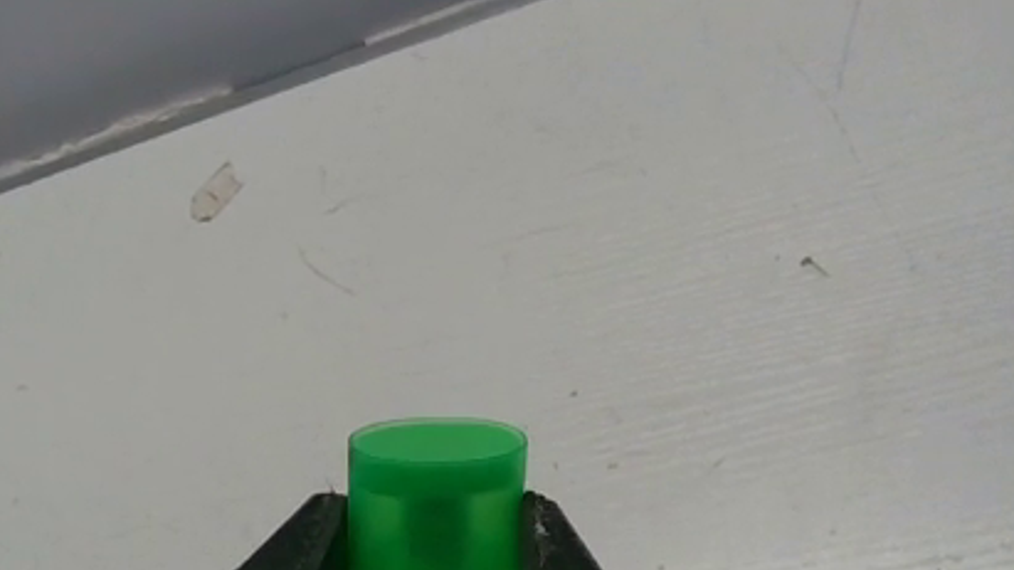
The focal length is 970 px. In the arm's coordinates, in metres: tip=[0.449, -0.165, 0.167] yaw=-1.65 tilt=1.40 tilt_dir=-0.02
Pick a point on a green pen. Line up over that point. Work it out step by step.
Green pen: pixel (435, 482)
Going straight down, the gripper lands at: (434, 520)
Error right in the picture ≈ 0.007 m
Error up in the picture ≈ -0.002 m
Picture right, in the arm's axes = (cos(yaw), sin(yaw)) = (cos(-1.65), sin(-1.65)) = (-0.079, -0.997)
Picture up, in the arm's axes = (-sin(yaw), cos(yaw)) = (0.997, -0.079)
Move = error right · picture right + error up · picture up = 0.007 · (-0.079, -0.997) + (-0.002) · (0.997, -0.079) = (-0.003, -0.007) m
New position = tip + move = (0.449, -0.165) + (-0.003, -0.007) = (0.446, -0.172) m
Distance to move = √((-0.003)² + (-0.007)²) = 0.008 m
Lined up before the move (within 0.02 m)? 0.008 < 0.02, so yes
